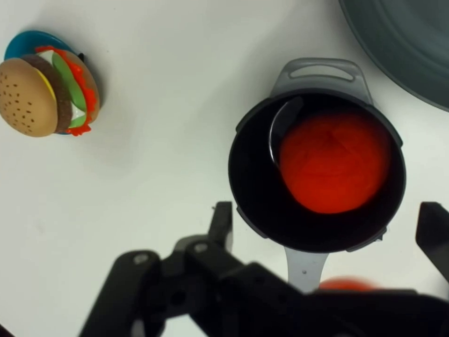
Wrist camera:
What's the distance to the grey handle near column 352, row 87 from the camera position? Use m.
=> 0.199 metres
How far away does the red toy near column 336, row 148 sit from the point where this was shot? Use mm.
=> 212 millimetres
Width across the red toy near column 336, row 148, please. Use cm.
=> 7.2 centimetres
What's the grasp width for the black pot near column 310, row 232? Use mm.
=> 107 millimetres
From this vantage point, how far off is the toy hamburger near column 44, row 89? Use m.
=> 0.264 metres
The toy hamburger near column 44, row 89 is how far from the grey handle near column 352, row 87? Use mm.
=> 229 millimetres
